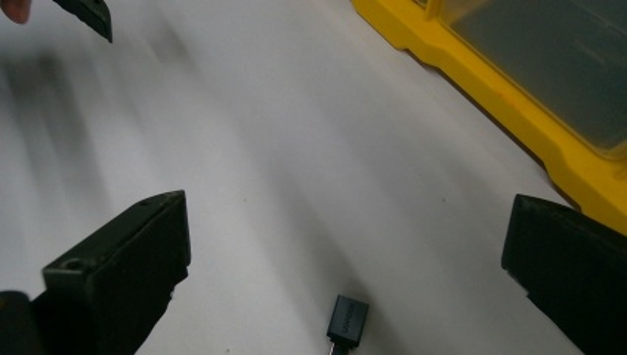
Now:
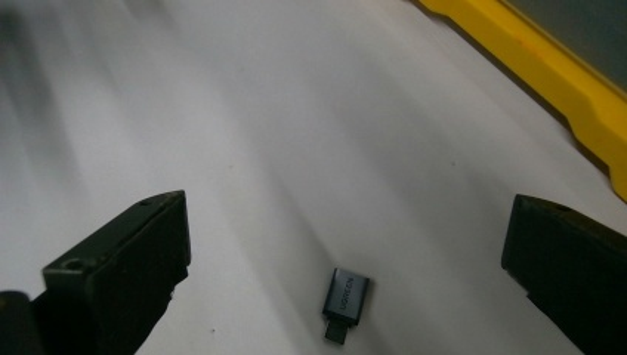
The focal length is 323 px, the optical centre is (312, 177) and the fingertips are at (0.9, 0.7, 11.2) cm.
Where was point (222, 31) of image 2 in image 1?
[239, 76]
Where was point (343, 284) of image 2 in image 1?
[345, 309]
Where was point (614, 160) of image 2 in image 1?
[583, 200]
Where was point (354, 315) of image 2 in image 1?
[355, 338]
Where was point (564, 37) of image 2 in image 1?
[538, 95]
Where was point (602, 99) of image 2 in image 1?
[571, 149]
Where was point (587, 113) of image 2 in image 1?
[559, 159]
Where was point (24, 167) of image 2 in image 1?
[57, 189]
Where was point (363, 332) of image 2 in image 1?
[363, 352]
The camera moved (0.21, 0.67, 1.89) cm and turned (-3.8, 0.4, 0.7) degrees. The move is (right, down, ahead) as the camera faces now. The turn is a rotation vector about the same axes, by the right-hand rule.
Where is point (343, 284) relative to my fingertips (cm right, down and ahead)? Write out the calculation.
Same point in image 1: (345, 309)
Lens distortion: small
With the camera's turn undone = (345, 309) rotated by (3.8, -0.4, -0.7) degrees = (343, 284)
Disparity in x = 343 − 343 = 0 px, too small to triangulate
Depth ≈ 12.6 cm
Right of the camera = (x − centre x) × depth ÷ focal length = (343 − 312) × 12.6 ÷ 323 = 1.2 cm
Down from the camera = (y − centre y) × depth ÷ focal length = (284 − 177) × 12.6 ÷ 323 = 4.2 cm
From the fingertips = (right, down, depth) − fingertips = (1.2, 4.2, 12.6) − (0.9, 0.7, 11.2) = (0.3, 3.5, 1.4) cm
Would closing now pinch that exact spot? no
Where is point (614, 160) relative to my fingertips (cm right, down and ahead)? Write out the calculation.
Same point in image 1: (583, 200)
Lens distortion: small
With the camera's turn undone = (583, 200) rotated by (3.8, -0.4, -0.7) degrees = (579, 175)
Disparity in x = 579 − 614 = -35 px
Pixels from centre = 579 − 312 = 267 px
Depth = (focal length × move right − pixels from centre × move ahead) ÷ disparity = (323 × 0.21 − 267 × 1.89) ÷ (-35) = (67.83 − 504.63) ÷ (-35) = -436.8 ÷ (-35) = 12.5 cm
Right of the camera = (x − centre x) × depth ÷ focal length = (614 − 312) × 12.5 ÷ 323 = 11.7 cm
Down from the camera = (y − centre y) × depth ÷ focal length = (160 − 177) × 12.5 ÷ 323 = -0.7 cm
From the fingertips = (right, down, depth) − fingertips = (11.7, -0.7, 12.5) − (0.9, 0.7, 11.2) = (10.8, -1.4, 1.3) cm
Would closing now pinch that exact spot? no
